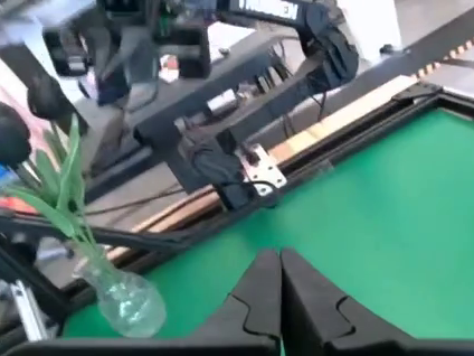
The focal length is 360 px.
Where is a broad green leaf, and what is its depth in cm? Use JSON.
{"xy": [62, 222], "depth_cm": 37.4}
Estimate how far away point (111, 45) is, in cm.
38.1
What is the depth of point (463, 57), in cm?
245.6
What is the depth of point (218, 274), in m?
0.522
